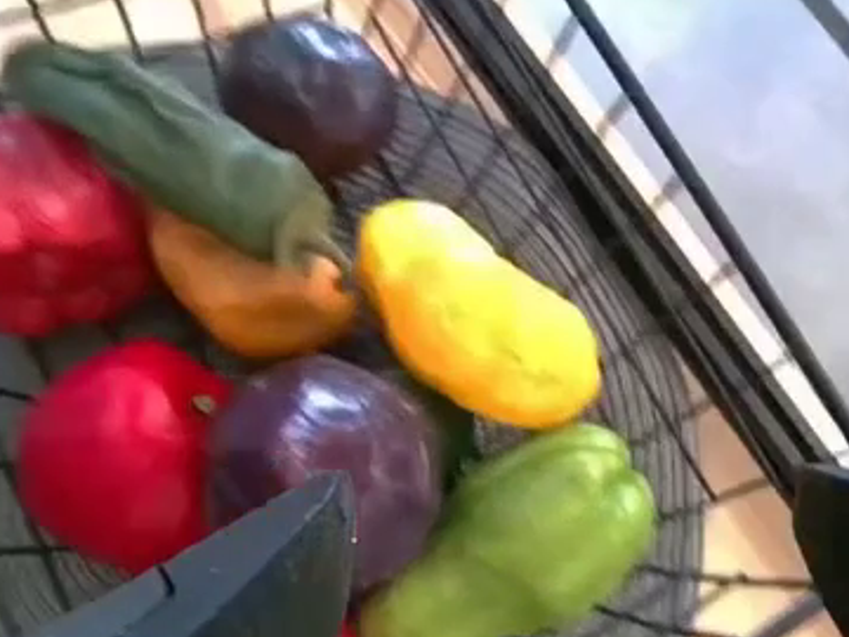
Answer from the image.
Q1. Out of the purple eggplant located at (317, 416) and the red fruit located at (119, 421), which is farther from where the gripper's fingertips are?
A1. red fruit

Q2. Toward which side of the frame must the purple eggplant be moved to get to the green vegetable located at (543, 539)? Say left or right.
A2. right

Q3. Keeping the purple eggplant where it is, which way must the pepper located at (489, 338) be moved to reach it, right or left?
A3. left

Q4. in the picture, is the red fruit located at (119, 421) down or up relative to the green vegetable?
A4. up

